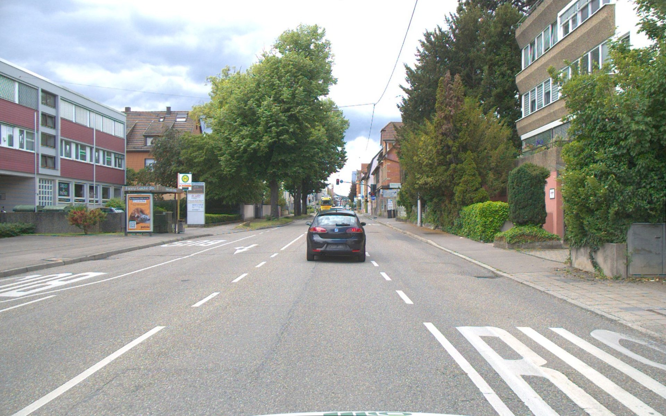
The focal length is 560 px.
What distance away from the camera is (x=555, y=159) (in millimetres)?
23125

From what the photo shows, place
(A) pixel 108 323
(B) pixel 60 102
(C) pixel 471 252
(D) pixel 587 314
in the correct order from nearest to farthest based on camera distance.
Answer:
(A) pixel 108 323
(D) pixel 587 314
(C) pixel 471 252
(B) pixel 60 102

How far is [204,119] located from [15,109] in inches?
939

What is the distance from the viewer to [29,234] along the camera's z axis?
32.8 metres

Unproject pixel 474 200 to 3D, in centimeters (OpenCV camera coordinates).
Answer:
(657, -20, 2713)

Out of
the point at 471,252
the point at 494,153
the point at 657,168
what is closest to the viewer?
the point at 657,168

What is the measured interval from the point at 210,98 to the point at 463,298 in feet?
191

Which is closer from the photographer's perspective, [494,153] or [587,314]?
[587,314]

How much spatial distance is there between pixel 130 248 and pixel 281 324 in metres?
17.2

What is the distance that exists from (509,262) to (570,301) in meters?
6.29

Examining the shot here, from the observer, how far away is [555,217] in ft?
74.6

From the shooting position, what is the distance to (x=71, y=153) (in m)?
46.5

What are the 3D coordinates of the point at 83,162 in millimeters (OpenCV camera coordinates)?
(-22091, -3494, 48606)

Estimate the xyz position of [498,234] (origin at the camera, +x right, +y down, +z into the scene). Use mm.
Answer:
(6027, 1068, 21044)

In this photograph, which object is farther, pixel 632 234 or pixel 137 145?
pixel 137 145

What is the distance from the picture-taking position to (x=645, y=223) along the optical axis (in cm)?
1175

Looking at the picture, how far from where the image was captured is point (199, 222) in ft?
135

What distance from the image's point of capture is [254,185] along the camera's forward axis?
58.3 metres

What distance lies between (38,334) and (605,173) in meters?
10.6

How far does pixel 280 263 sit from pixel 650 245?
9.09 meters

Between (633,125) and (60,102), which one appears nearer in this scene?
(633,125)

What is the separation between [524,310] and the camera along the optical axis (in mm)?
8568

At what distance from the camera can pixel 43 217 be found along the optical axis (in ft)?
109
